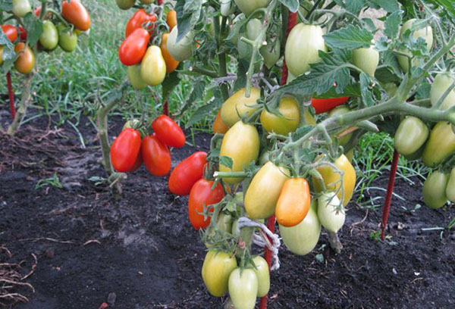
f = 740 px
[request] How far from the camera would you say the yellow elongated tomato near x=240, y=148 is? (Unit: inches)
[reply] around 34.3 inches
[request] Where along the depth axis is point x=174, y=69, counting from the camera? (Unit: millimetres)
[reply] around 1287 millimetres
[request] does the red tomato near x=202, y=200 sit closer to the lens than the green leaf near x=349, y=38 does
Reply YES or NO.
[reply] NO
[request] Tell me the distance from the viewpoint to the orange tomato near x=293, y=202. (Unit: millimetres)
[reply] around 758 millimetres
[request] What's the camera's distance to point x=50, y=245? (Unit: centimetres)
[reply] around 143.2 centimetres
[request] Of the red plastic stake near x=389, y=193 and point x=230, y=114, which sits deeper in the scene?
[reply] the red plastic stake near x=389, y=193
